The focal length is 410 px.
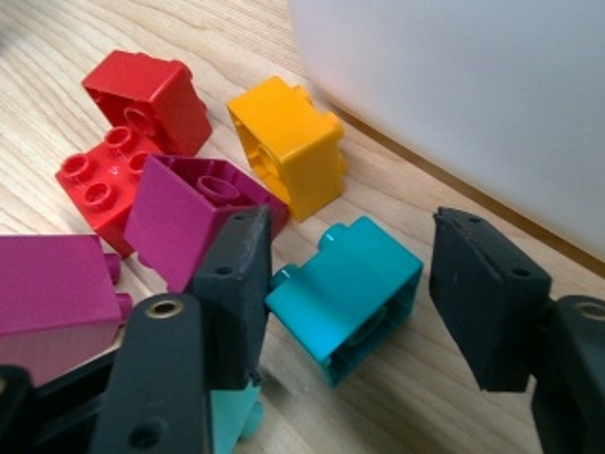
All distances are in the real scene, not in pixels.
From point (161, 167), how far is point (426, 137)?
0.076 meters

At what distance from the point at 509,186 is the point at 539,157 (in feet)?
0.048

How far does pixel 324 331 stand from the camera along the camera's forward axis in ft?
0.255

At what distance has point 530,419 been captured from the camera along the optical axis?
9.8 cm

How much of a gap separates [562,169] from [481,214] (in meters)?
0.038

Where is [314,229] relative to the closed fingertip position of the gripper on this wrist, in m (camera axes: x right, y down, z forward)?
(-0.009, -0.006, 0.022)

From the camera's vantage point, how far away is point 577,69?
7.3 cm

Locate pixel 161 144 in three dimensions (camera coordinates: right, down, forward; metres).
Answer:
(-0.050, -0.029, 0.147)

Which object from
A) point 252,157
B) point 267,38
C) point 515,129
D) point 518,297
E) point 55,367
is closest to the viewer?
point 518,297

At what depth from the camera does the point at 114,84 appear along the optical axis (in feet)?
0.454

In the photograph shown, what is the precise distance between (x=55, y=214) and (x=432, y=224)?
0.441ft

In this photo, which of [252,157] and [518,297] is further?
[252,157]

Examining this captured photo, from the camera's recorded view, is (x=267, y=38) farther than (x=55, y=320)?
Yes

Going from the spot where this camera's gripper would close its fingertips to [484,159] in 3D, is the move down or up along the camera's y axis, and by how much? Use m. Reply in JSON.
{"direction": "up", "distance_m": 0.024}

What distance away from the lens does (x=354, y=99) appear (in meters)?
0.132

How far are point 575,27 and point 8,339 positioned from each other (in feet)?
0.443

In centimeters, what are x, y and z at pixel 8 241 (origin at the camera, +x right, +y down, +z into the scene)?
(-7.9, 0.4, 11.4)

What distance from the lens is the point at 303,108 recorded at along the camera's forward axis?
0.119 meters

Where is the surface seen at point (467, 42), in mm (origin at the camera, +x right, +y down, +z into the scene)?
(35, -39, 86)

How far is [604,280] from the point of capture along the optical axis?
0.365 ft

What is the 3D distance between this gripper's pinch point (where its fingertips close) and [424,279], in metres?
0.026

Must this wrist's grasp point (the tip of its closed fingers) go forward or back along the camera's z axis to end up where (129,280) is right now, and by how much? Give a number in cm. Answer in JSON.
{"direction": "forward", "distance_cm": 2.3}

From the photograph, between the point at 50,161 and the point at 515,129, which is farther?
the point at 50,161

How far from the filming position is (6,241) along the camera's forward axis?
0.372 ft

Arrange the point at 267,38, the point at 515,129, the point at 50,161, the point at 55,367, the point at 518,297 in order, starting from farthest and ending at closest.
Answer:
the point at 267,38, the point at 50,161, the point at 55,367, the point at 515,129, the point at 518,297

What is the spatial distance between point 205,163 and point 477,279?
0.092m

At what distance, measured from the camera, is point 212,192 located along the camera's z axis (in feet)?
0.423
